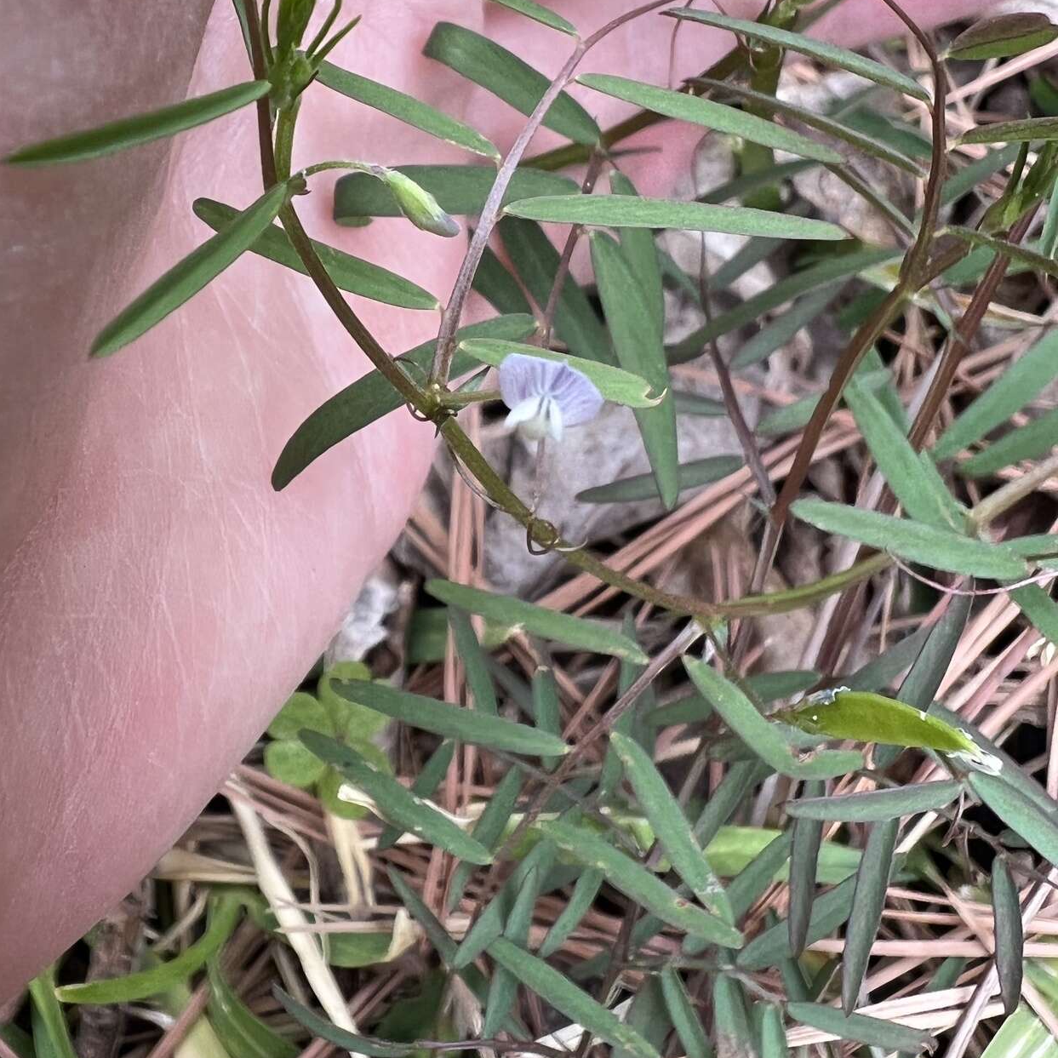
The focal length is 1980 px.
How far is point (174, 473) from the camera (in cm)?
19.2
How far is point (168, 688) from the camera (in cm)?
19.3
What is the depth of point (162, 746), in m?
0.193
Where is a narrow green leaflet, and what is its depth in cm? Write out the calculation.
Pixel: (671, 217)
Endpoints: (507, 207), (843, 231)
Size in pixels = sqrt((843 - 507)^2 + (231 - 207)^2) = 337 px
Actual size: about 2.5 cm
Distance = focal length * actual size / size in pixels = 1980 * 2.5 / 337 = 14.7 cm
